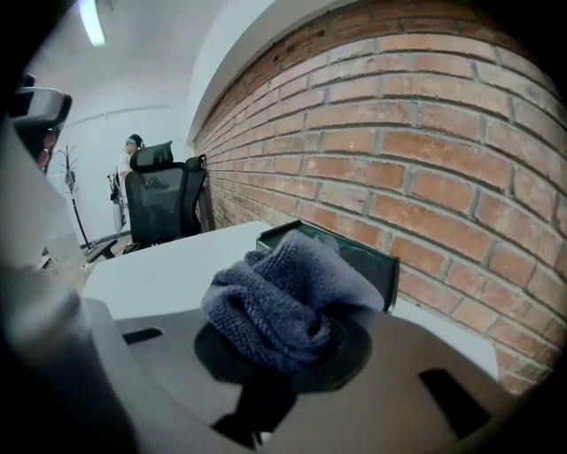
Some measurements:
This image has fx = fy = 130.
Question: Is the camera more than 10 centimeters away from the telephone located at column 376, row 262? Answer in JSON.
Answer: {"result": true}

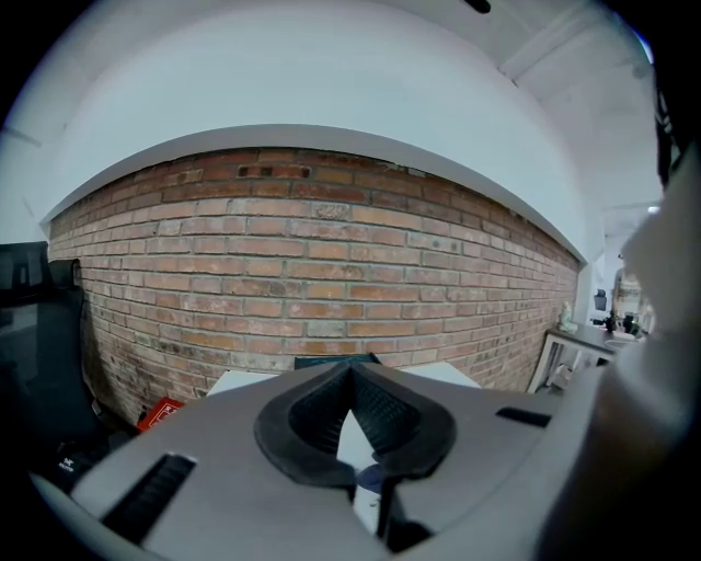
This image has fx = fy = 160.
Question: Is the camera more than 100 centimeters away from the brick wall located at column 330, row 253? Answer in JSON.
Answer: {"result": false}

